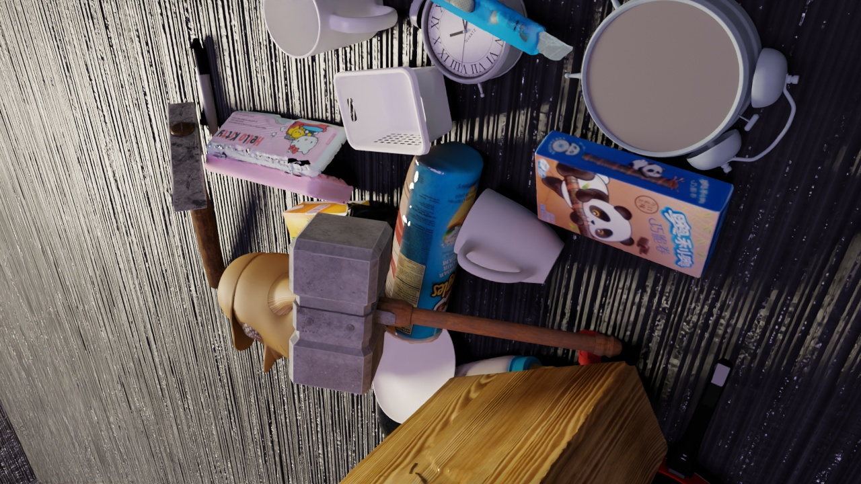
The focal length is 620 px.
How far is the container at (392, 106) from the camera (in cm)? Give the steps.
Opposite edges: (340, 111), (450, 111)
Physical size parallel to the image plane ≈ 10.9 cm
Size in pixels = 450 - 340 = 110 px
Depth = focal length * physical size / size in pixels = 620 * 10.9 / 110 = 61.4 cm
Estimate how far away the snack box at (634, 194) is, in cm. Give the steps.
Opposite edges: (534, 167), (719, 229)
Physical size parallel to the image plane ≈ 16.3 cm
Size in pixels = sqrt((719 - 534)^2 + (229 - 167)^2) = 195 px
Depth = focal length * physical size / size in pixels = 620 * 16.3 / 195 = 51.8 cm
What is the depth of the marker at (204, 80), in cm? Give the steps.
Opposite edges: (196, 37), (213, 134)
Physical size parallel to the image plane ≈ 13.1 cm
Size in pixels = sqrt((213 - 196)^2 + (134 - 37)^2) = 98 px
Depth = focal length * physical size / size in pixels = 620 * 13.1 / 98 = 82.9 cm
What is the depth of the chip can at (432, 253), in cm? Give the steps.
Opposite edges: (455, 141), (403, 339)
Physical size parallel to the image plane ≈ 22.0 cm
Size in pixels = sqrt((455 - 403)^2 + (339 - 141)^2) = 205 px
Depth = focal length * physical size / size in pixels = 620 * 22.0 / 205 = 66.5 cm
